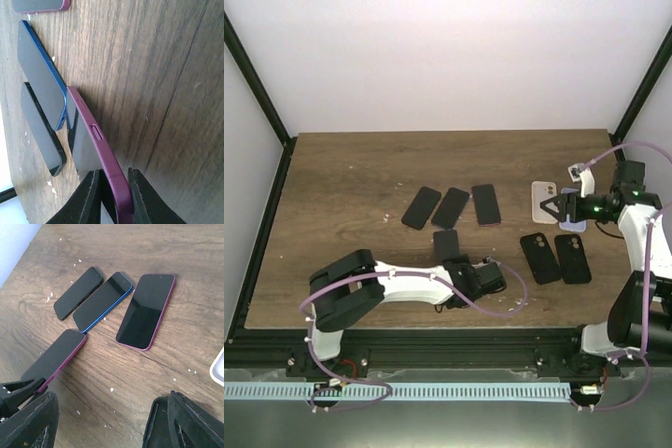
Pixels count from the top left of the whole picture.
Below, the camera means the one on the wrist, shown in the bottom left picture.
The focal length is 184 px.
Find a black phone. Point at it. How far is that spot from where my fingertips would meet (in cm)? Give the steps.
Where the fingertips would meet: at (113, 403), depth ≈ 9.5 cm
Black phone: at (77, 293), depth ≈ 44.5 cm
Ahead = object depth − fingertip depth = 44.5 − 9.5 = 35.0 cm
Right of the fingertips ≈ -8.1 cm
Down from the fingertips ≈ -14.0 cm
Straight-line distance = √(ahead² + right² + down²) = √(35.0² + (-8.1)² + (-14.0)²) = 38.6 cm
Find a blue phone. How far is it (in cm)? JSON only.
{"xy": [102, 300], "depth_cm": 39.2}
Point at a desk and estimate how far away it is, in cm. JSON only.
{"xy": [186, 252], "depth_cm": 33.8}
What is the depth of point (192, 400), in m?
0.244
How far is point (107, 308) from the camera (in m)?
0.377
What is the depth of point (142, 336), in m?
0.312
